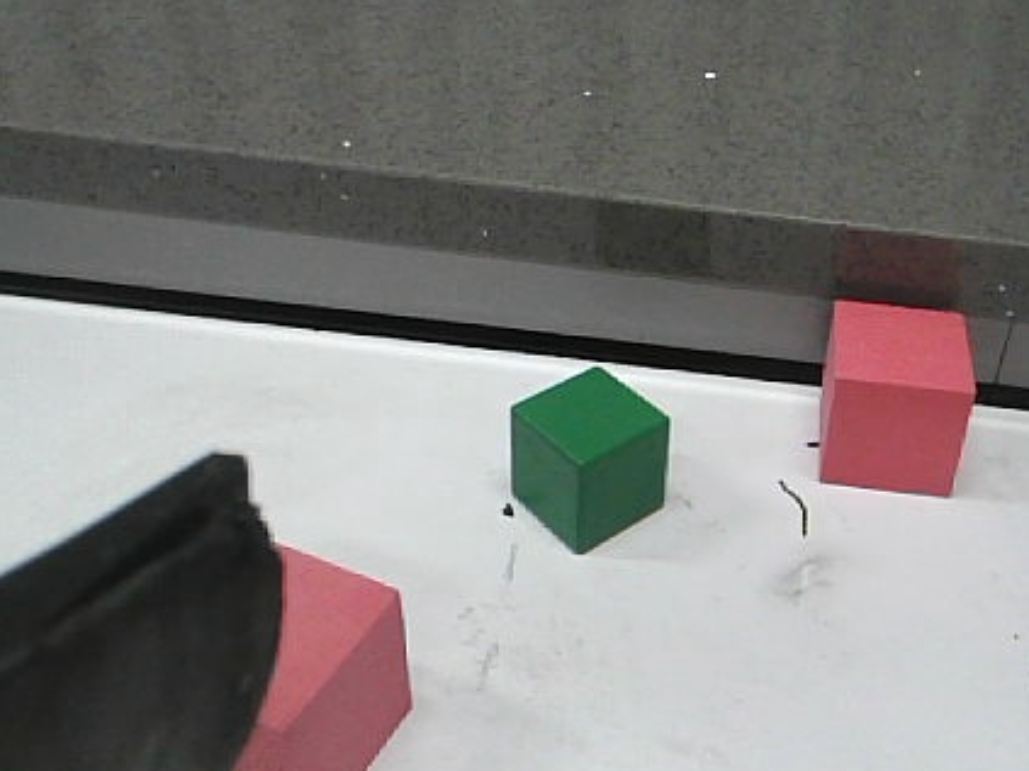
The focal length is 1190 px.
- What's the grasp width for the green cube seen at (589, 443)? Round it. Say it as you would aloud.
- seven centimetres
